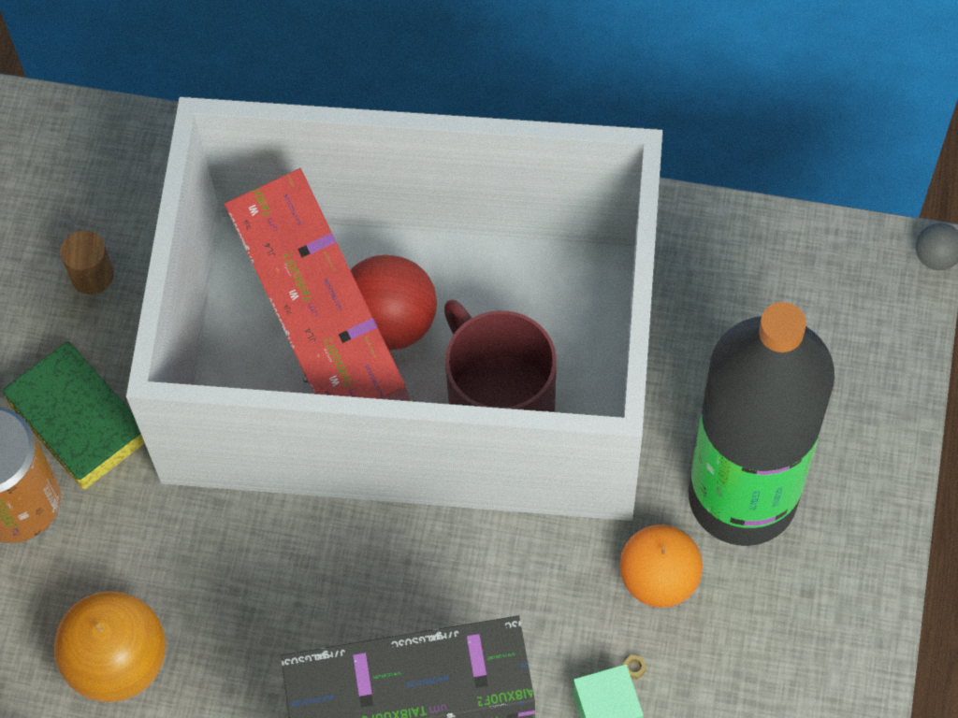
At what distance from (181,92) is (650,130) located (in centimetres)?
96.5

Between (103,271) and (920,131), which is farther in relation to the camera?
(920,131)

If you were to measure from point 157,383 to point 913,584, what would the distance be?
607 mm

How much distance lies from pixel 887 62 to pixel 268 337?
0.755 metres

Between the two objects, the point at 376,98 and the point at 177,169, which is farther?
the point at 376,98

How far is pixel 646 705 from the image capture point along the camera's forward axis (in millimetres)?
1678

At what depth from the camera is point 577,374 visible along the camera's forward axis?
1796 mm

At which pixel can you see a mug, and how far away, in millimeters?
(499, 361), 1799 millimeters

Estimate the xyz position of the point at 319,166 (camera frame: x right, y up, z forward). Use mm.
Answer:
(-129, 156, 1775)

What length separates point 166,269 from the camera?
1.657m

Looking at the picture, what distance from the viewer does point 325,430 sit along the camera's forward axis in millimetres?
1635

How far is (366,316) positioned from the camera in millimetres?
1671

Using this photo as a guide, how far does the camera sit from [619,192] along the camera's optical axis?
1766 millimetres

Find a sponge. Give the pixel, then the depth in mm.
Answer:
(75,414), 1765 mm

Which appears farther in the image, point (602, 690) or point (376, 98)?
point (376, 98)

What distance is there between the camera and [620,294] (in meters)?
1.827

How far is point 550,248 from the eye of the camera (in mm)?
1847

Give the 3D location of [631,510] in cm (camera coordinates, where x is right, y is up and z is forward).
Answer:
(12.0, -12.0, 172.4)

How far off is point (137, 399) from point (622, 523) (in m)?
0.400
